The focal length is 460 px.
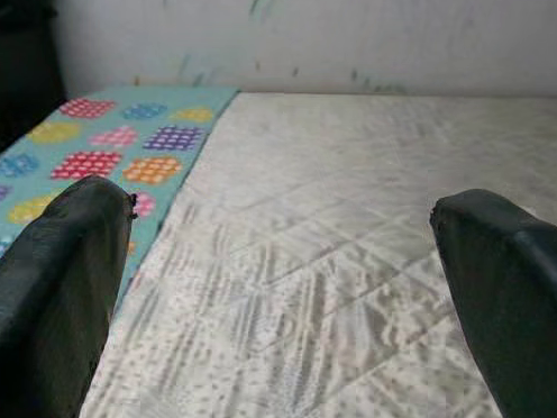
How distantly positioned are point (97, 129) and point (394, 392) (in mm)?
949

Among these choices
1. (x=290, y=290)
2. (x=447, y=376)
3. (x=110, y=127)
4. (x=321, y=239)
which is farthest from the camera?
(x=110, y=127)

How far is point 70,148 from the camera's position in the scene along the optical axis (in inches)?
41.03

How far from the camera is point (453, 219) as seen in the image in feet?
0.32

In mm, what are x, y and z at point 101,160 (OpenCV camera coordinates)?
(-398, -110, 998)

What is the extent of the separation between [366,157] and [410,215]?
23.3 cm

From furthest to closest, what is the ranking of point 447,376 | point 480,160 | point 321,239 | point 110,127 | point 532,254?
point 110,127 > point 480,160 > point 321,239 > point 447,376 > point 532,254

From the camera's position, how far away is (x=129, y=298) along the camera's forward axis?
62.9 cm

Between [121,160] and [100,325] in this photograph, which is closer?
[100,325]

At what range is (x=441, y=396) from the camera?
0.51 metres

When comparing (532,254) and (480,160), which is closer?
(532,254)

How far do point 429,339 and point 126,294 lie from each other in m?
0.40

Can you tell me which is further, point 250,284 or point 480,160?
point 480,160

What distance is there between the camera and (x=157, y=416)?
0.48m

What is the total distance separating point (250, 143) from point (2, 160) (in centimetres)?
57.2

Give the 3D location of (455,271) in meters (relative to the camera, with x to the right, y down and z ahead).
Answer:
(0.037, 0.013, 0.100)

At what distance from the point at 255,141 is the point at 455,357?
684 millimetres

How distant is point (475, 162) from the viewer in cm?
98.4

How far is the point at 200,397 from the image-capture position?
0.50m

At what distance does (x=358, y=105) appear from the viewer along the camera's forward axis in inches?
51.32

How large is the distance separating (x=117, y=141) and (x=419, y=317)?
2.646 feet

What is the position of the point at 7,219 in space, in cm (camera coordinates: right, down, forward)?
(-49.5, 2.0, 80.5)

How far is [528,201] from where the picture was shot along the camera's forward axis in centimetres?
85.0
